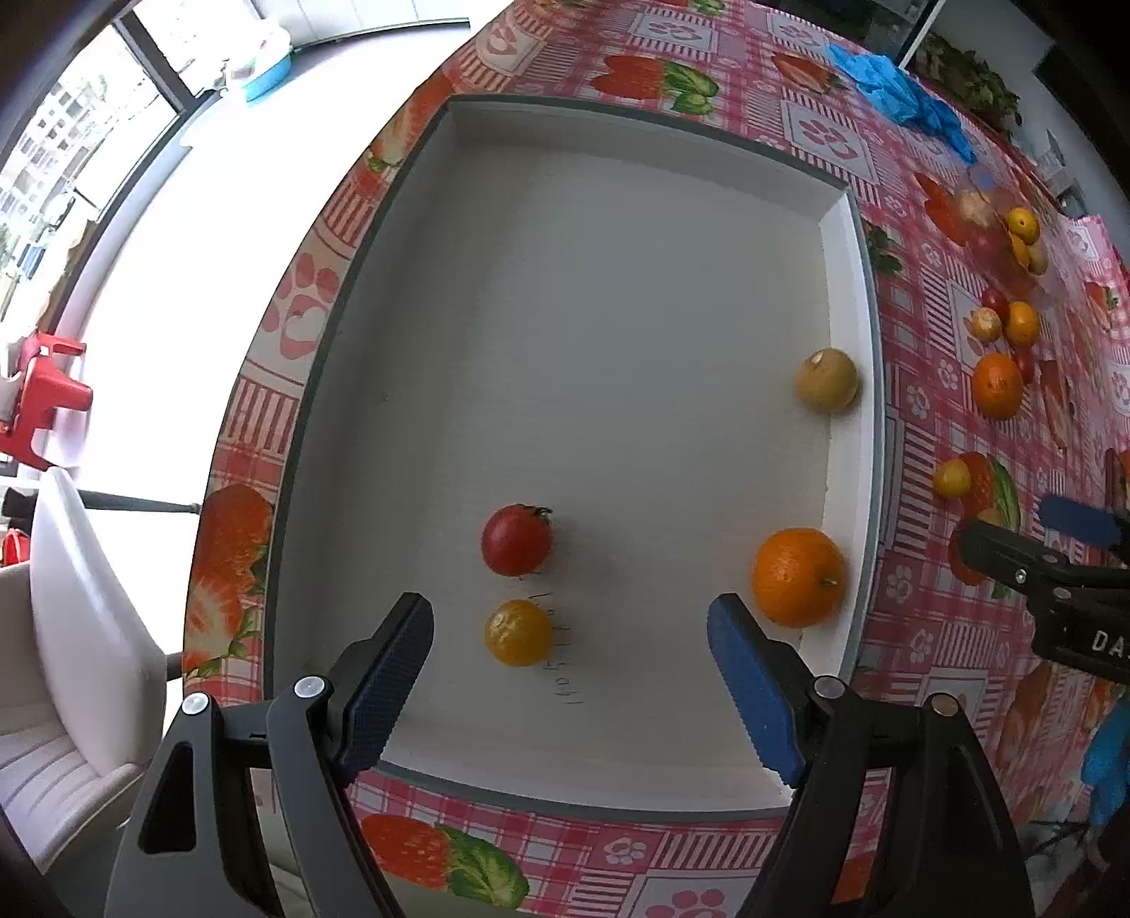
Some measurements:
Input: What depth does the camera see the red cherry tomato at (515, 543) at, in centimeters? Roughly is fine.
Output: 14 centimeters
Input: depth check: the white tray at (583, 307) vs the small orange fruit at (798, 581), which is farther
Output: the white tray
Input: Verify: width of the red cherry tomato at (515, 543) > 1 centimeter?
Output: yes
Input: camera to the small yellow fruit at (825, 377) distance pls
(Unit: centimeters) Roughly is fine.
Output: 15 centimeters
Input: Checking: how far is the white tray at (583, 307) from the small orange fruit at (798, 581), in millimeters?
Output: 137 millimeters
